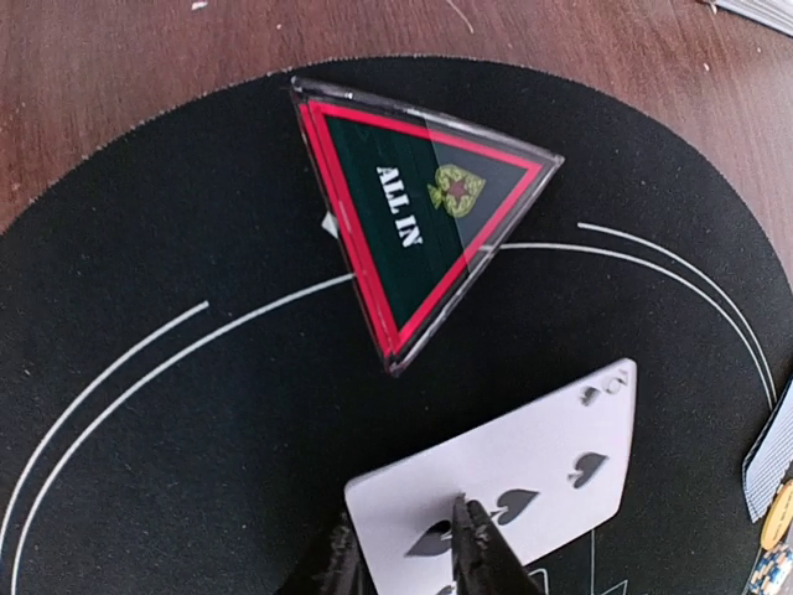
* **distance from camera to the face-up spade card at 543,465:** 101mm
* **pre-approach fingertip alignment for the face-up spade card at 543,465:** 36mm right and 5mm up
